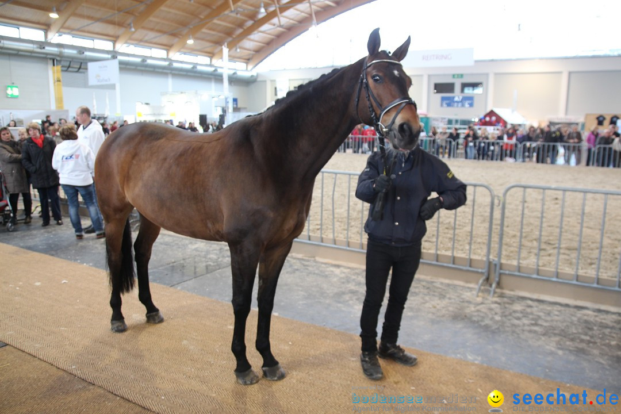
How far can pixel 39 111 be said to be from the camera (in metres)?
16.0

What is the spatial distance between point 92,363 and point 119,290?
2.47 ft

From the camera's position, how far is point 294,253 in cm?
603

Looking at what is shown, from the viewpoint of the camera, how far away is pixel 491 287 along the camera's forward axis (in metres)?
4.65

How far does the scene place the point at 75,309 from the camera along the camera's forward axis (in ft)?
12.5

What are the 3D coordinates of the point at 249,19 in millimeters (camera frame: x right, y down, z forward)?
(-4292, -13159, 29281)

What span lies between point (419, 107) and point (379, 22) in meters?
8.99

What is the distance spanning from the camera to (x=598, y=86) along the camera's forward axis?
82.9 ft

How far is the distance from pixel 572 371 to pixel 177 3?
26724 mm

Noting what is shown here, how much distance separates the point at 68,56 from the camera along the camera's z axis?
21.8m

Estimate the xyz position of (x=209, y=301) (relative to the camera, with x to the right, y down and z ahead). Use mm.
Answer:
(-999, 931, 4137)

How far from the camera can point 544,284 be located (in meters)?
4.44

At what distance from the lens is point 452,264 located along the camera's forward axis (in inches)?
193

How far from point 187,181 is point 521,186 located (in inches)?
140

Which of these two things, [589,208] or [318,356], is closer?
[318,356]

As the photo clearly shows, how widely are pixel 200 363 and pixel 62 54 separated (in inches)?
934

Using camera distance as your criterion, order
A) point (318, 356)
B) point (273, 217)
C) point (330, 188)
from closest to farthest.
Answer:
1. point (273, 217)
2. point (318, 356)
3. point (330, 188)

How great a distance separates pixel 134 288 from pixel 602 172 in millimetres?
13878

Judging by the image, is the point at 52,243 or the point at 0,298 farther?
the point at 52,243

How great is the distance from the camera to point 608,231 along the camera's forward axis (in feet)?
20.6

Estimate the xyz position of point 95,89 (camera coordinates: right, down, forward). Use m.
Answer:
(-13.02, -7.13, 25.33)

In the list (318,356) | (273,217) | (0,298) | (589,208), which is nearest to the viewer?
(273,217)

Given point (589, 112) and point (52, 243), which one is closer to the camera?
point (52, 243)
